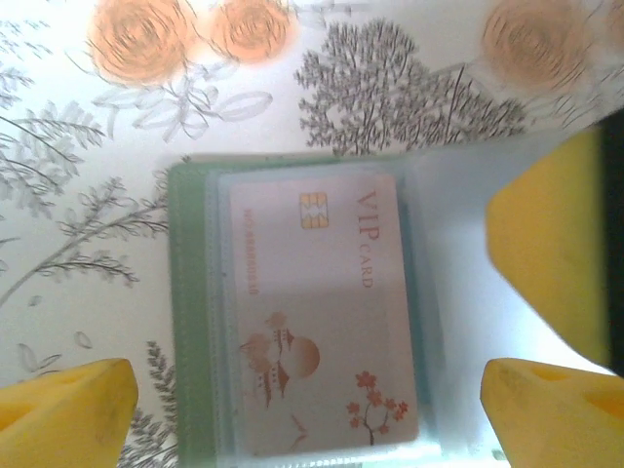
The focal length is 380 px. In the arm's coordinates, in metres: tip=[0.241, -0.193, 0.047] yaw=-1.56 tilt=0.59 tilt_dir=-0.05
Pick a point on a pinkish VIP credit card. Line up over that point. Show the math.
Pinkish VIP credit card: pixel (322, 312)
Going straight down, the gripper lands at: (319, 355)
Offset right in the picture ≈ 0.001 m
Offset up in the picture ≈ 0.013 m
Picture right, in the arm's axes = (cos(yaw), sin(yaw)) = (cos(-1.56), sin(-1.56)) = (0.011, -1.000)
Picture up, in the arm's axes = (-sin(yaw), cos(yaw)) = (1.000, 0.011)
Move = offset right × picture right + offset up × picture up = 0.001 × (0.011, -1.000) + 0.013 × (1.000, 0.011) = (0.013, -0.001) m
Goal = tip + move = (0.241, -0.193) + (0.013, -0.001) = (0.254, -0.194) m
Distance to move = √(0.013² + (-0.001)²) = 0.013 m
Already lined up (within 0.02 m)? 0.013 < 0.02, so yes
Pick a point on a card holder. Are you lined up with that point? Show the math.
Card holder: pixel (187, 322)
Going straight down, the gripper lands at: (319, 355)
Offset right in the picture ≈ -0.045 m
Offset up in the picture ≈ 0.009 m
Picture right, in the arm's axes = (cos(yaw), sin(yaw)) = (cos(-1.56), sin(-1.56)) = (0.011, -1.000)
Picture up, in the arm's axes = (-sin(yaw), cos(yaw)) = (1.000, 0.011)
Move = offset right × picture right + offset up × picture up = -0.045 × (0.011, -1.000) + 0.009 × (1.000, 0.011) = (0.009, 0.045) m
Goal = tip + move = (0.241, -0.193) + (0.009, 0.045) = (0.250, -0.148) m
Distance to move = √(0.009² + 0.045²) = 0.046 m
Lined up (within 0.02 m)? 0.046 ≥ 0.02, so no
